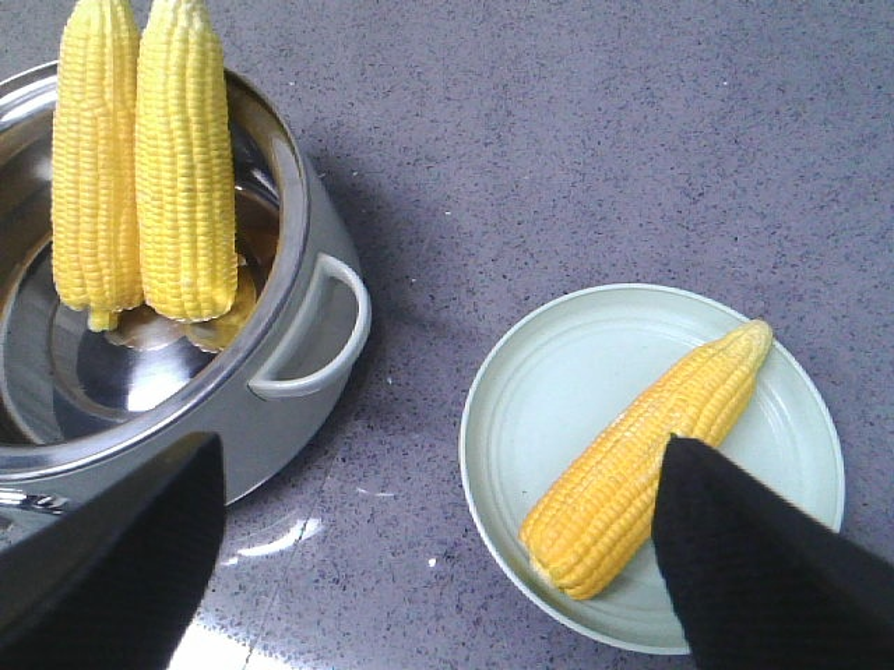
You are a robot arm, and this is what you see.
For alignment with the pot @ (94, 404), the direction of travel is left.
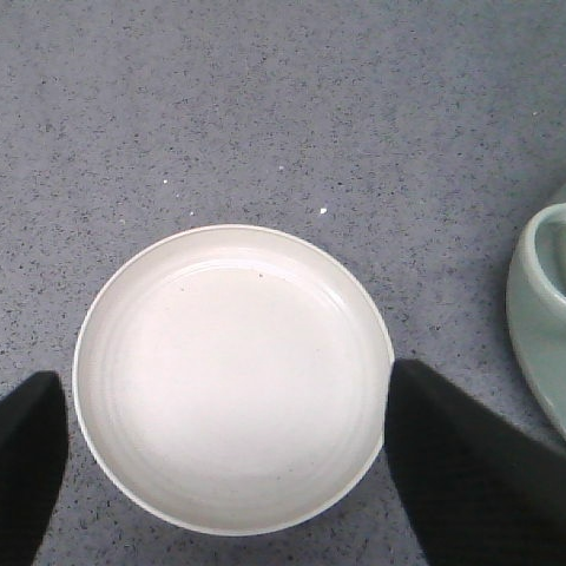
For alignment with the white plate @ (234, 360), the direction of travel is right.
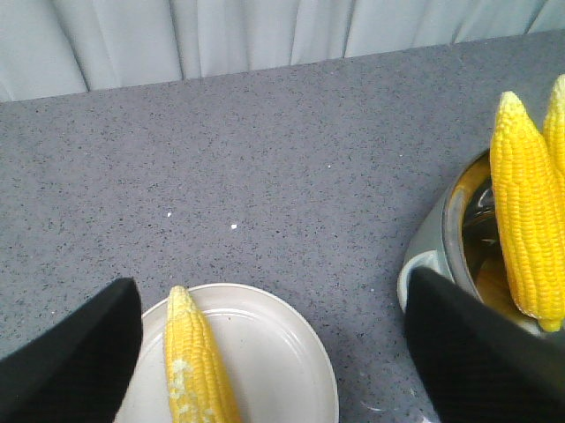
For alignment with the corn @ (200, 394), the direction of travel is left.
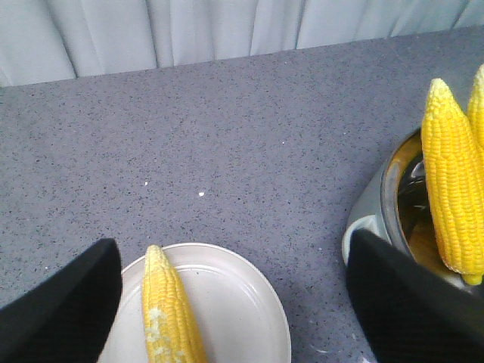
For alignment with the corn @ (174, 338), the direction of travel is left.
